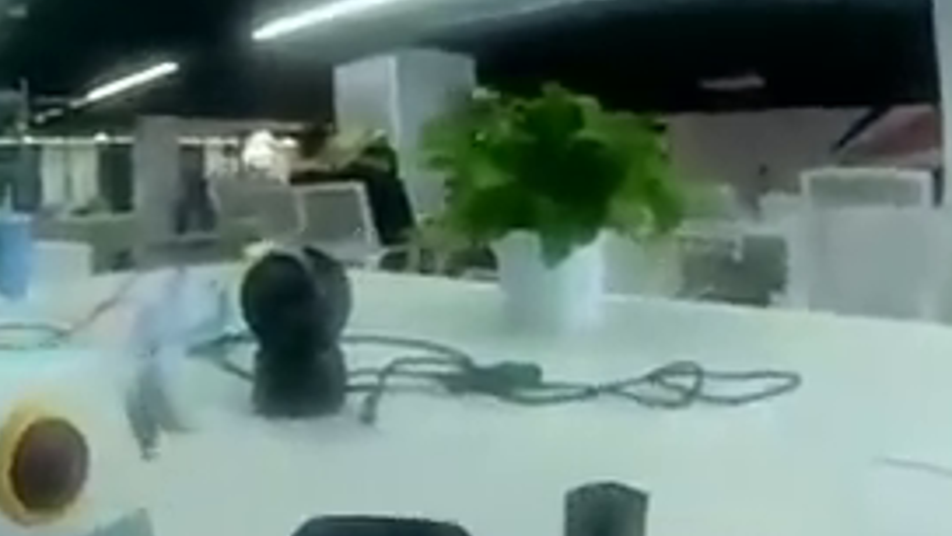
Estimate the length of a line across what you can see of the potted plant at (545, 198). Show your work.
Actual size ≈ 26.1 cm
Opposite edges: (481, 243), (654, 124)
Size in pixels = sqrt((654 - 481)^2 + (243 - 124)^2) = 210 px
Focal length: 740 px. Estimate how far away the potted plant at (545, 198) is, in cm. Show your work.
Depth = focal length * actual size / size in pixels = 740 * 26.1 / 210 = 92.0 cm
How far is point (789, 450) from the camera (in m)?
0.474
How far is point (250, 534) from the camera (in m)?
0.389
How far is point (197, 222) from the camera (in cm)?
533.3
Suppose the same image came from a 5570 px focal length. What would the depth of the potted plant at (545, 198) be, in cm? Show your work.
Depth = focal length * actual size / size in pixels = 5570 * 26.1 / 210 = 692.3 cm
